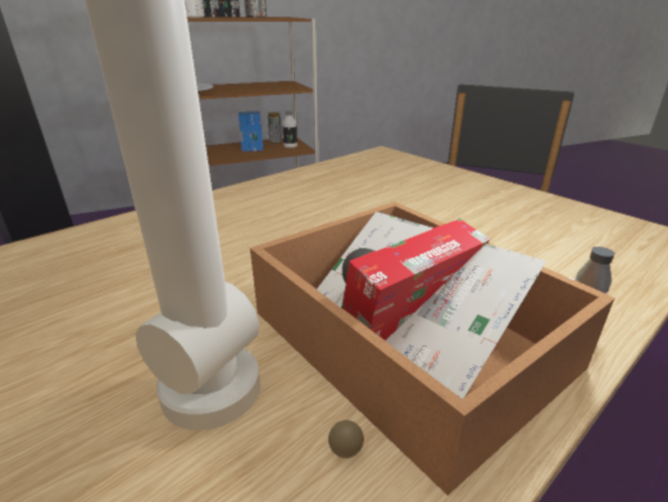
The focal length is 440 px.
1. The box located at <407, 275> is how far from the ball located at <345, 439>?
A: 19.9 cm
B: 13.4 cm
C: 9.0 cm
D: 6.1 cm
A
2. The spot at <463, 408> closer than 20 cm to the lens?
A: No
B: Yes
A
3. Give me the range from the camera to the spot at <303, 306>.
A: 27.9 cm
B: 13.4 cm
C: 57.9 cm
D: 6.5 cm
C
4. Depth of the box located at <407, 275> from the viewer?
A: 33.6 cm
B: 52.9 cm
B
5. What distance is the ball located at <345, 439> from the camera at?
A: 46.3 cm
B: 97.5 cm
A
